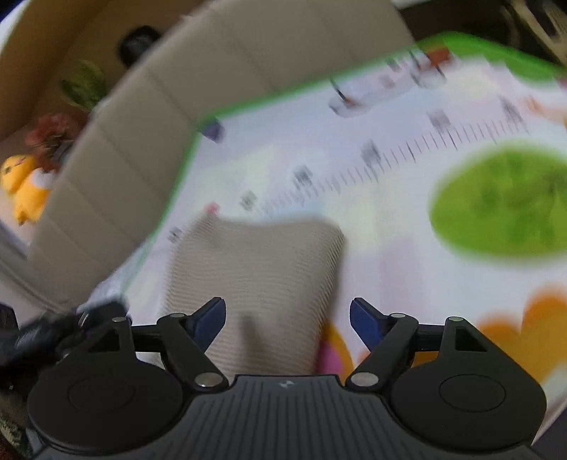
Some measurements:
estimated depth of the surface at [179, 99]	481 mm
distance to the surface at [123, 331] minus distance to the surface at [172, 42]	-334 mm
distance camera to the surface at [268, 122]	499 mm
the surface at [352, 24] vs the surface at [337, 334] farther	the surface at [352, 24]
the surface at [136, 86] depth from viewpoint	443 mm
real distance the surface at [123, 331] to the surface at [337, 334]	174 mm
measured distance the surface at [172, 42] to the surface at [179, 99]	140 mm
